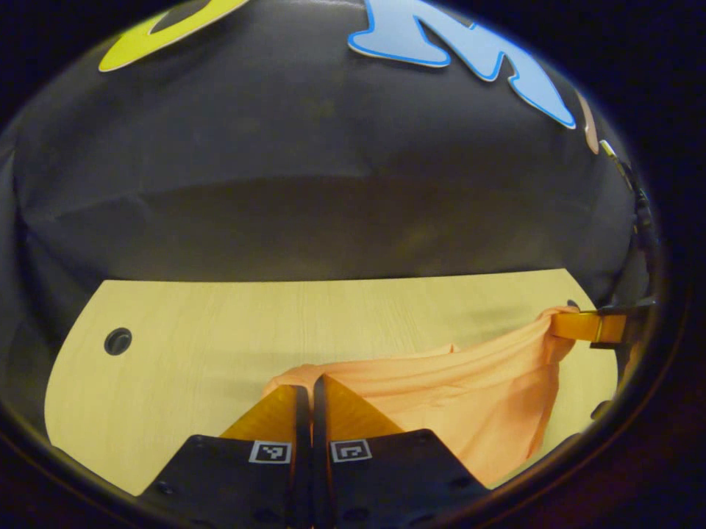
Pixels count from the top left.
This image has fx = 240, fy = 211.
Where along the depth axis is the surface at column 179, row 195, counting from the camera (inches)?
around 9in

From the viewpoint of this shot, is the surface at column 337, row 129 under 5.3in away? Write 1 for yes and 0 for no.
0

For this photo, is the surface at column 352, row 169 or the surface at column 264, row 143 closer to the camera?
the surface at column 264, row 143

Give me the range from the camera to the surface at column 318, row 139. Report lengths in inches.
around 9in

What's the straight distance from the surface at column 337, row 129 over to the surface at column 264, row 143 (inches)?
around 3in

